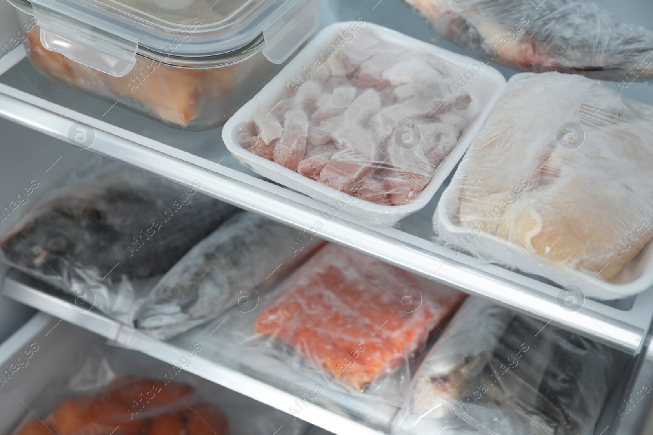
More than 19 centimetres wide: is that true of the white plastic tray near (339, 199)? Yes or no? No.
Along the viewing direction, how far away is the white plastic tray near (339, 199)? 44.5 centimetres.
